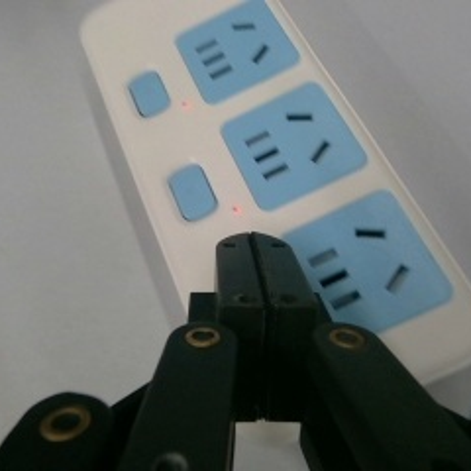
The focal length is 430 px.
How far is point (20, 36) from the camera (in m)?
0.21
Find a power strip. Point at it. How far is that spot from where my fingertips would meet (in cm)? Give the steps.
Where the fingertips would meet: at (238, 268), depth ≈ 11.2 cm
Power strip: at (254, 156), depth ≈ 12.9 cm
Ahead = object depth - fingertip depth = 12.9 - 11.2 = 1.7 cm
Right of the fingertips ≈ 0.6 cm
Down from the fingertips ≈ -3.3 cm
Distance = √(ahead² + right² + down²) = √(1.7² + 0.6² + (-3.3)²) = 3.8 cm
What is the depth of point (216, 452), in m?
0.05
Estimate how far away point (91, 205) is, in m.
0.17
